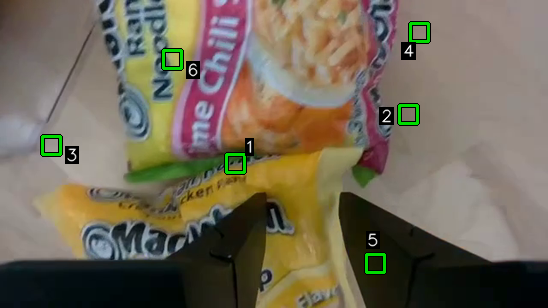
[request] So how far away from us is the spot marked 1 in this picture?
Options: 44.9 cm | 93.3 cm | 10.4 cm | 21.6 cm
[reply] 10.4 cm
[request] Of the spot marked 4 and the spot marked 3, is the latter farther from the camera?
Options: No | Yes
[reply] Yes
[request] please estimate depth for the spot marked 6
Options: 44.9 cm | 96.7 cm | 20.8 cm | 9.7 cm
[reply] 9.7 cm
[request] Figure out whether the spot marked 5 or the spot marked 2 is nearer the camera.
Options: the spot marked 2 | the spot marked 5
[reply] the spot marked 5
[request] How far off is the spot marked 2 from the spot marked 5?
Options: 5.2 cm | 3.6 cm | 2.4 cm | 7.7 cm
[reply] 7.7 cm
